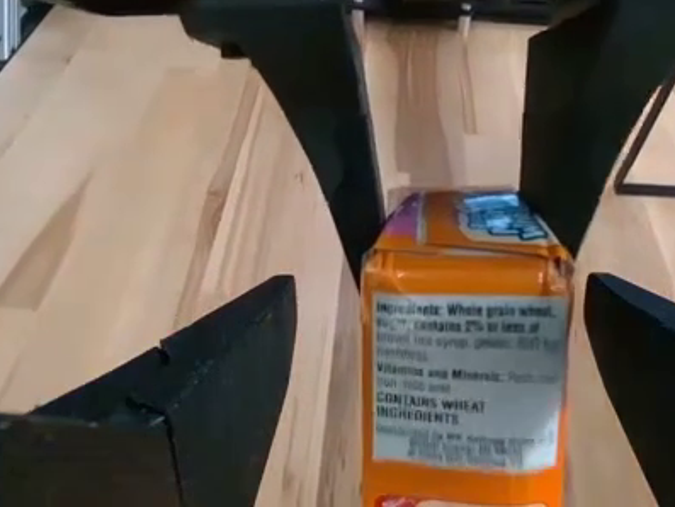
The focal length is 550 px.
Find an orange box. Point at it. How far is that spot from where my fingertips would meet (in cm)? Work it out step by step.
Where the fingertips would meet: pixel (448, 294), depth ≈ 10.9 cm
Orange box: pixel (470, 266), depth ≈ 9.9 cm
Forward = object depth − fingertip depth = 9.9 − 10.9 = -1.0 cm
Right of the fingertips ≈ 0.3 cm
Down from the fingertips ≈ -0.7 cm
Total distance = √(forward² + right² + down²) = √((-1.0)² + 0.3² + (-0.7)²) = 1.3 cm
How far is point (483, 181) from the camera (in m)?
0.43
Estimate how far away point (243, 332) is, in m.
0.08
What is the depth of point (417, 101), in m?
0.48
